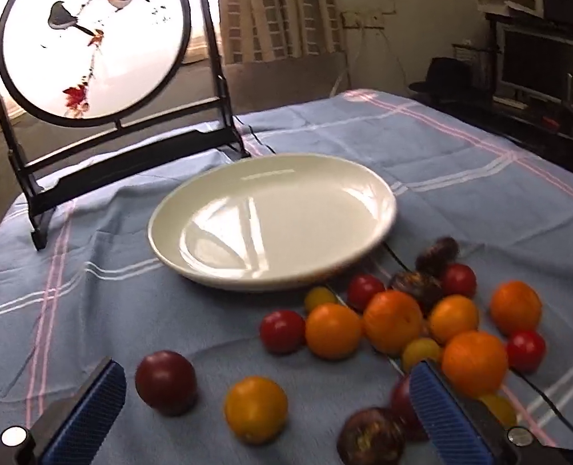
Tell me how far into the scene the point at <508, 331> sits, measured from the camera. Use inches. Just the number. 8.3
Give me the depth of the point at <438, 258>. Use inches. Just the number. 10.5
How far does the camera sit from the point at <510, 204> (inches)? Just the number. 14.8
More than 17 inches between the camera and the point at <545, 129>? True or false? True
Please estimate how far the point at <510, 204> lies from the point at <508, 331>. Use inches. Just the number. 9.0
